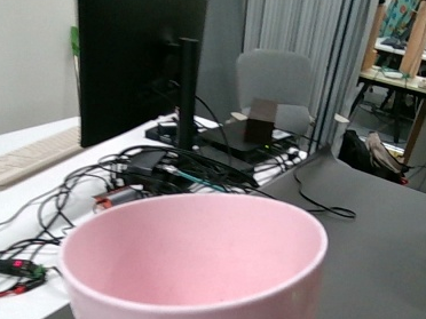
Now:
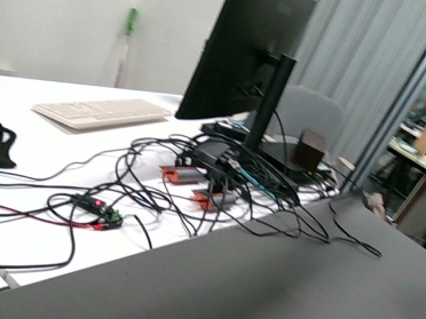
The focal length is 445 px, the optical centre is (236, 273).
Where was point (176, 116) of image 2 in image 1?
[82, 144]
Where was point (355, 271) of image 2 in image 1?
hidden
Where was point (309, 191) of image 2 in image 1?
[269, 167]
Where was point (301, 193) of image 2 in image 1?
[260, 172]
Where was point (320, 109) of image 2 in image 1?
[283, 66]
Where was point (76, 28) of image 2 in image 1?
[22, 66]
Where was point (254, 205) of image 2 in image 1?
hidden
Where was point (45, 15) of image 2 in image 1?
out of view
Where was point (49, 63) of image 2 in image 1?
[9, 109]
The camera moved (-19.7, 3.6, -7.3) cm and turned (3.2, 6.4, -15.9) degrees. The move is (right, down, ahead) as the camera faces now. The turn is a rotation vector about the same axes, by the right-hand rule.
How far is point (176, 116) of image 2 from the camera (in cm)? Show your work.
Same point in image 1: (82, 144)
Lens distortion: small
Without the rotation = (82, 144) rotated by (-3.2, -6.4, 15.9) degrees = (67, 121)
Disparity in x = 67 - 176 = -109 px
Pixels from centre = 67 - 236 = -169 px
Depth = (focal length * move right - pixels from centre * move ahead) / disparity = (445 * (-19.7) - (-169) * (-7.3)) / (-109) = (-8766.5 - 1233.7) / (-109) = -10000.2 / (-109) = 91.7 cm
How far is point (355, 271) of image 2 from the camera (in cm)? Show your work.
Same point in image 1: hidden, so can't triangulate
Estimated depth ≈ 103.7 cm
